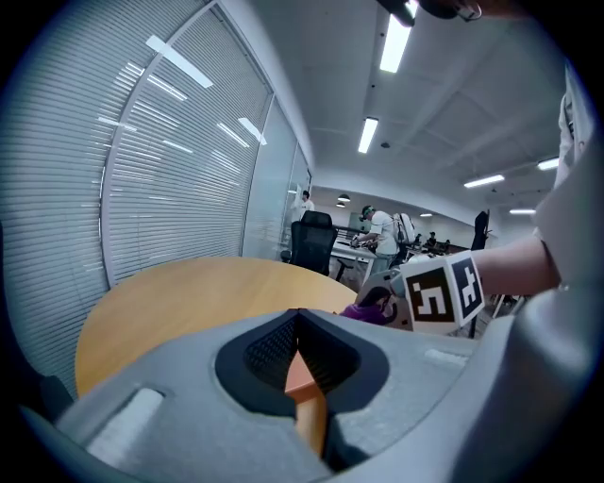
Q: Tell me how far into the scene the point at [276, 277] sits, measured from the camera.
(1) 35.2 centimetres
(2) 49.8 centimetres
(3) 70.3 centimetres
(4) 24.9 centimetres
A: 3
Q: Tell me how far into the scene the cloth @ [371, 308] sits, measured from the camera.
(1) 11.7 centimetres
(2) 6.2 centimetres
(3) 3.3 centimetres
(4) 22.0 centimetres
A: 4
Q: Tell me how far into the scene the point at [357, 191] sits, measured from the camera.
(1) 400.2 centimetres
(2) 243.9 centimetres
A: 1
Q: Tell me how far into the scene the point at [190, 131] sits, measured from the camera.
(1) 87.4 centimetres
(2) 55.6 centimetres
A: 2
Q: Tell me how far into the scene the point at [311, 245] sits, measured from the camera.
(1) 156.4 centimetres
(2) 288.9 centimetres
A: 1
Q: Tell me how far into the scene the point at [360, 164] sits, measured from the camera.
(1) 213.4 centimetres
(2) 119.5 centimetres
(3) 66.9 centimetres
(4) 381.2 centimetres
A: 4
